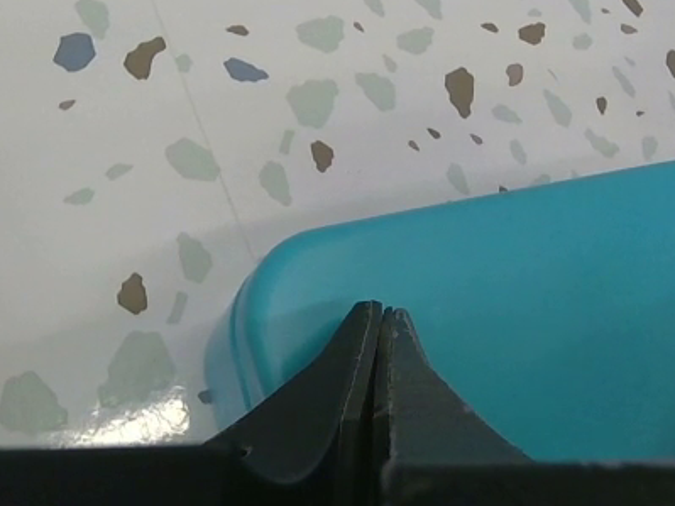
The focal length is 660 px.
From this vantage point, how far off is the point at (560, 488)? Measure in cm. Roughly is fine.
~3 centimeters

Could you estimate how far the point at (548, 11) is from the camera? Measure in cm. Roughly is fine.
~31 centimeters

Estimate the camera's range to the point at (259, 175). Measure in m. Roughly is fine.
~0.24 meters

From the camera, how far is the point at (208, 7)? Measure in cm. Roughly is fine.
~25 centimeters

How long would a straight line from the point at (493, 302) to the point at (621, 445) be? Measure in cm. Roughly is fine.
~5 centimeters

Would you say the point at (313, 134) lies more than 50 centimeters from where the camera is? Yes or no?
no

